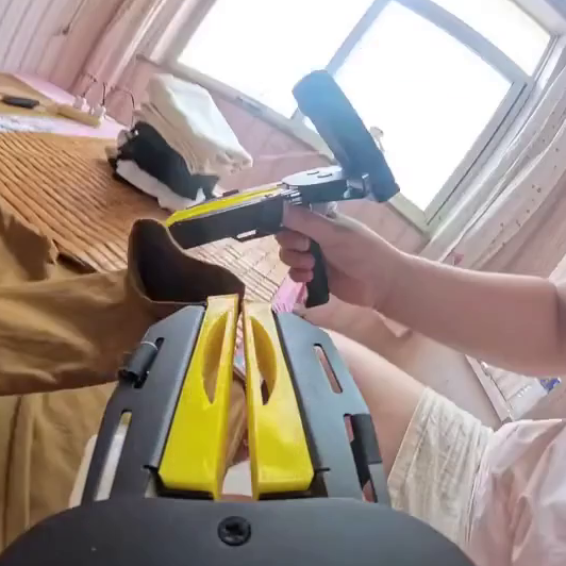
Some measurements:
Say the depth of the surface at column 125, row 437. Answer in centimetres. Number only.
6.0

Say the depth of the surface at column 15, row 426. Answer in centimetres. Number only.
16.1

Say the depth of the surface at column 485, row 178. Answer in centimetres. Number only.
127.9

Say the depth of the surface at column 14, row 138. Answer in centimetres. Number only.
49.7

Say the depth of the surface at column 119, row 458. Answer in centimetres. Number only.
5.6

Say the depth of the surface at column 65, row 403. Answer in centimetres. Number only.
20.9

